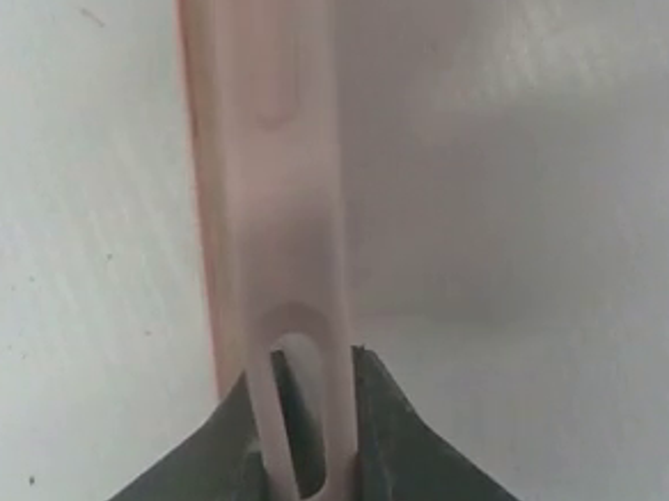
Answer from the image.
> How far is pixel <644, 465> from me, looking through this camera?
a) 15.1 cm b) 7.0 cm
a) 15.1 cm
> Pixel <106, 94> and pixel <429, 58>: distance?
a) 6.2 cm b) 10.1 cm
a) 6.2 cm
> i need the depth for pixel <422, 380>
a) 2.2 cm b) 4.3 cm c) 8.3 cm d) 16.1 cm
d) 16.1 cm
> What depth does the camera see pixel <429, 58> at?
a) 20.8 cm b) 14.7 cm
b) 14.7 cm
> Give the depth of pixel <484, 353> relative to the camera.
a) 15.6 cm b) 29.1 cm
a) 15.6 cm
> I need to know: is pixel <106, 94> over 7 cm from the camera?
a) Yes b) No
a) Yes
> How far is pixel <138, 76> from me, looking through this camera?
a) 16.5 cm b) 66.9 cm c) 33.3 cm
a) 16.5 cm
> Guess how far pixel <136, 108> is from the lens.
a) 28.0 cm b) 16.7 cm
b) 16.7 cm
